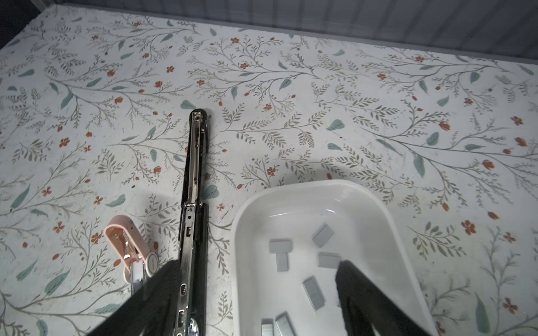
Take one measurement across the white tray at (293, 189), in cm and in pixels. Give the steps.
Physical size: about 16.4 cm
Edges: (231, 257), (408, 257)
Size in the image = 408 - 231 = 177 px
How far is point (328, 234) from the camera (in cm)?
24.1
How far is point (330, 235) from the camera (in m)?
0.240
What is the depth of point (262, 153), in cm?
29.5
